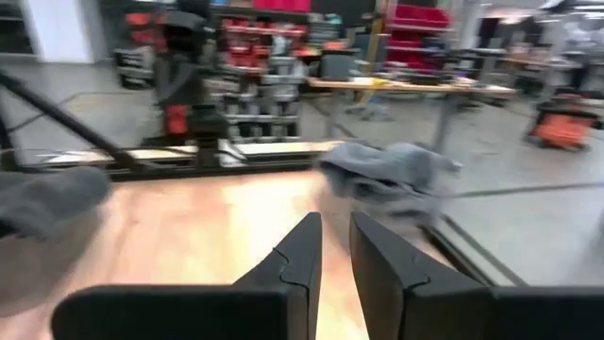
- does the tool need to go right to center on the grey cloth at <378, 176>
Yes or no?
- yes
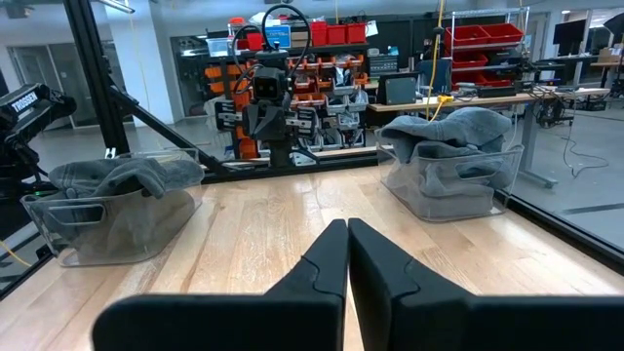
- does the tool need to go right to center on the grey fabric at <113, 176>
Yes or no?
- no
